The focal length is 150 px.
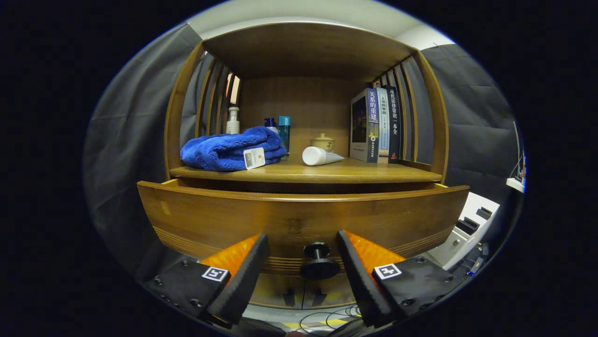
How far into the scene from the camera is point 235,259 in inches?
3.54

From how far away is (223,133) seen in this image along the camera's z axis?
1.411 feet

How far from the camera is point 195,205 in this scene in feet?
0.449

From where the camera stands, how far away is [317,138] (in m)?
0.485

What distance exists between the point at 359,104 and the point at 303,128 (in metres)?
0.241

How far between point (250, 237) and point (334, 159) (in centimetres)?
28.8

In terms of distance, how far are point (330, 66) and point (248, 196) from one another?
1.882 feet

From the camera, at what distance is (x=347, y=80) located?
51.9cm

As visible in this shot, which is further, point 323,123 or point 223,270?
point 323,123

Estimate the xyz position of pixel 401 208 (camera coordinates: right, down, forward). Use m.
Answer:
(0.109, 0.043, 0.142)

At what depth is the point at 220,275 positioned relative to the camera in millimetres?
58

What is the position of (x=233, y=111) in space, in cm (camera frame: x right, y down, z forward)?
(-23.3, -24.4, 43.4)

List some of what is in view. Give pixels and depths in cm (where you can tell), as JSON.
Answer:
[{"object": "dark round knob", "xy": [319, 262], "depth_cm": 10.6}, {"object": "white pump bottle", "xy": [232, 120], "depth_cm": 44.4}, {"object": "white box", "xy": [470, 227]}, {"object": "countertop", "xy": [303, 174], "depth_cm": 22.2}, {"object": "wooden drawer", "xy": [299, 220], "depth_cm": 13.9}, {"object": "lidded ceramic jar", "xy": [322, 142], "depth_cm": 48.3}]

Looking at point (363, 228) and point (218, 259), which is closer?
point (218, 259)

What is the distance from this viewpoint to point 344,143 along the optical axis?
583 millimetres

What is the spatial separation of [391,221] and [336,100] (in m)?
0.568

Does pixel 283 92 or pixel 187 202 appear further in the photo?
pixel 283 92

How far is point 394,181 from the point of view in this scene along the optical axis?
22.1 centimetres
